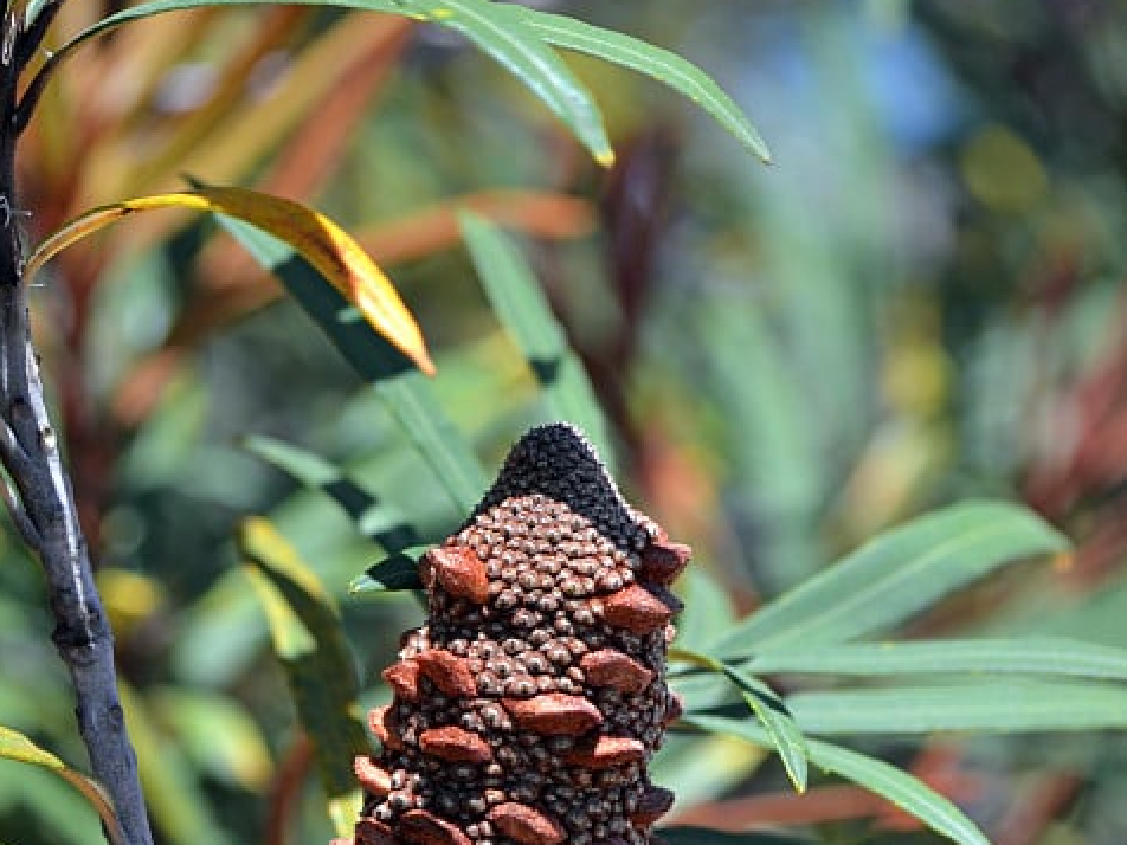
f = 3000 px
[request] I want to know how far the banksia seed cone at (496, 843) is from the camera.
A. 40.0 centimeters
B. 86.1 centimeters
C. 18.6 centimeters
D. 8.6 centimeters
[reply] A.
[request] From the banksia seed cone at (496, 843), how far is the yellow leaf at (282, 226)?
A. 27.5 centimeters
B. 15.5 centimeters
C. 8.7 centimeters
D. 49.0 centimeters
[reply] C.
